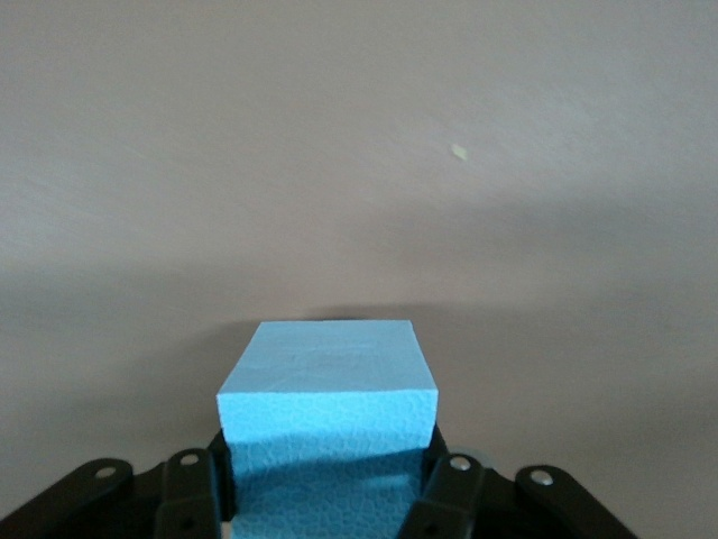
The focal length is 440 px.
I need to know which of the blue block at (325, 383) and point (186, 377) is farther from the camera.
point (186, 377)

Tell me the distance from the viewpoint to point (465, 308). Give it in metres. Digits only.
0.213

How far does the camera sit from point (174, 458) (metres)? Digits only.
0.115

